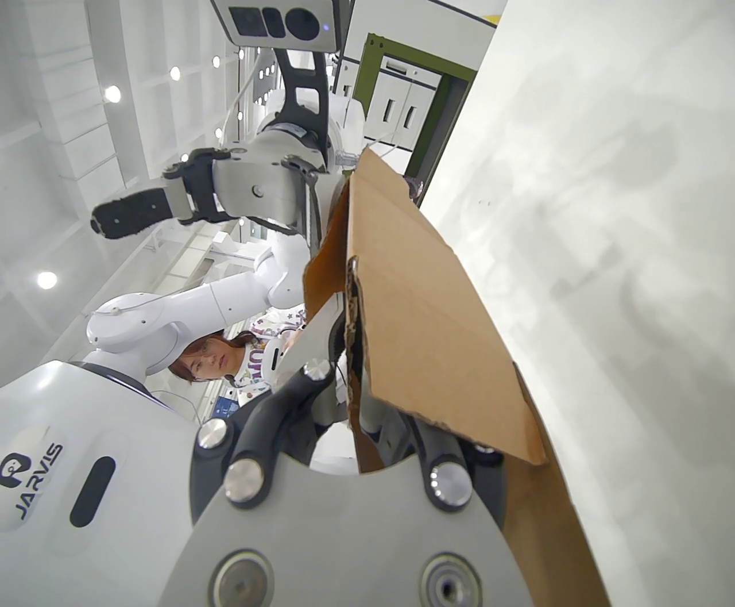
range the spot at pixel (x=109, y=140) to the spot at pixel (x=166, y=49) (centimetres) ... 166.9
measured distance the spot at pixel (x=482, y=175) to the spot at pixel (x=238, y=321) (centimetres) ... 46.1
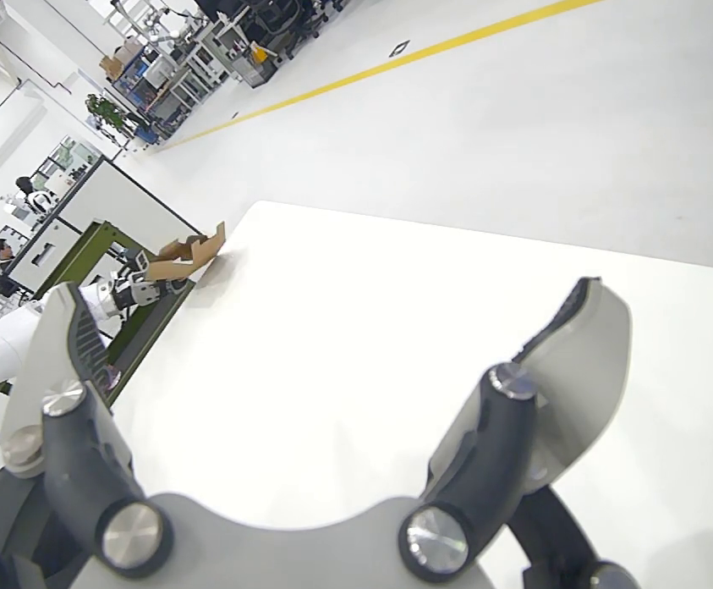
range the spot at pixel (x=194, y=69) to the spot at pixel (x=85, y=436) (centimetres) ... 603.1
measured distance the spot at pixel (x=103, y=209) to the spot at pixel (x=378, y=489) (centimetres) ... 164.5
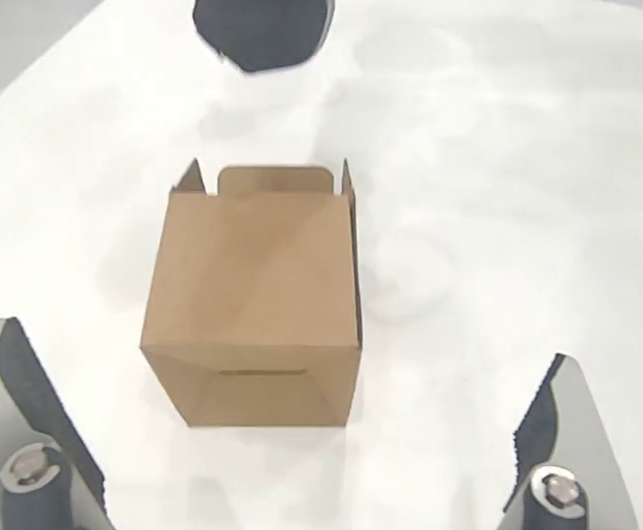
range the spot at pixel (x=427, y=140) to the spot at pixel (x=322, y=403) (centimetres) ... 24.4
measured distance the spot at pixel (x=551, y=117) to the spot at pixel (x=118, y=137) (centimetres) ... 34.1
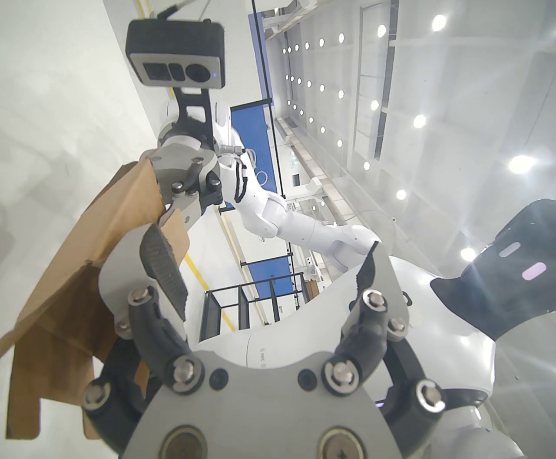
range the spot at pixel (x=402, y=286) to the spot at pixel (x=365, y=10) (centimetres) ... 628.3
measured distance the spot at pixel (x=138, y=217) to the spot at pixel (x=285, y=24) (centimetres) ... 808.5
